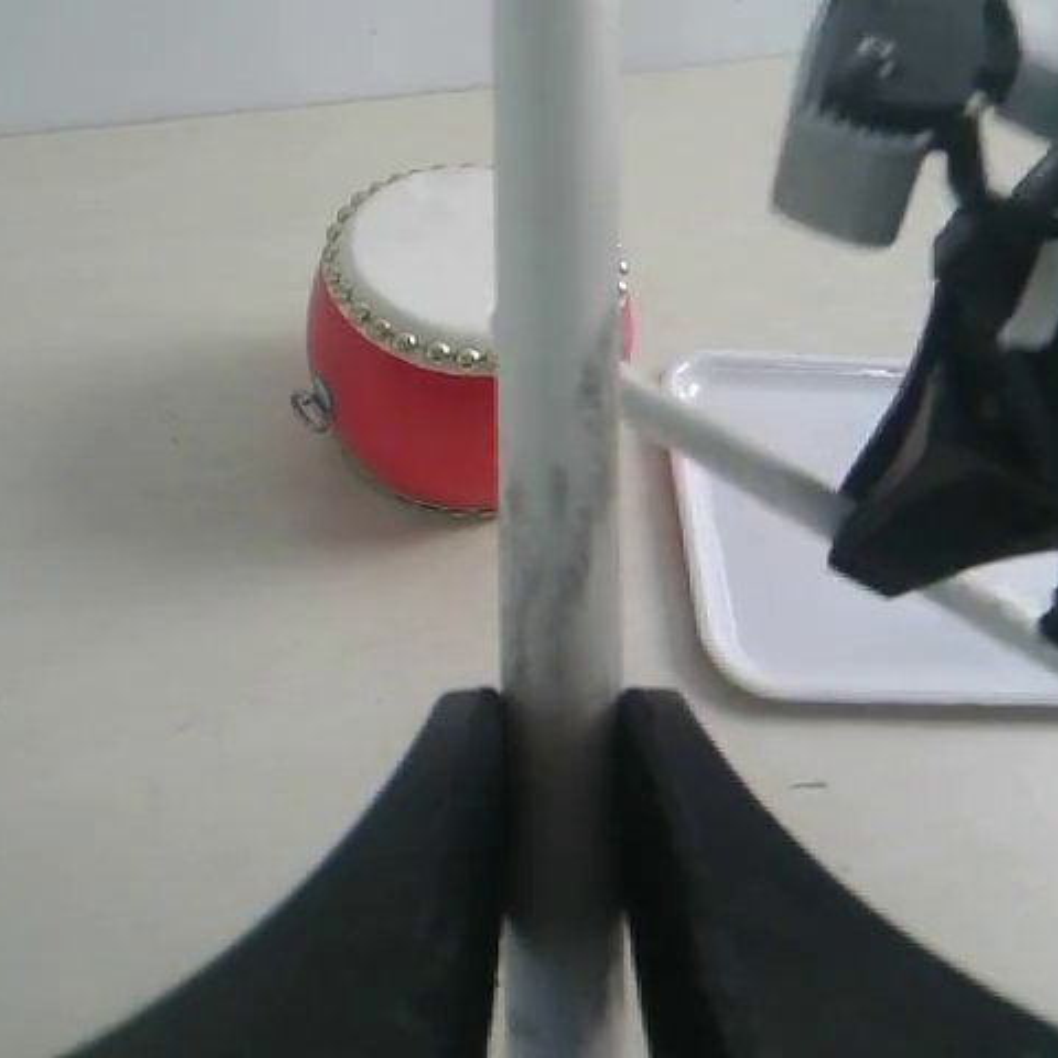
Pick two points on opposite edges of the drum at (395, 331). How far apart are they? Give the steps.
Real span ~ 13.1 cm
Endpoints: (395, 177), (395, 494)
Span in pixels = 494 - 177 = 317 px
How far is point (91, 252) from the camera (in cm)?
55.6
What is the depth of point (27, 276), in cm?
54.0
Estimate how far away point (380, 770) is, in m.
0.399
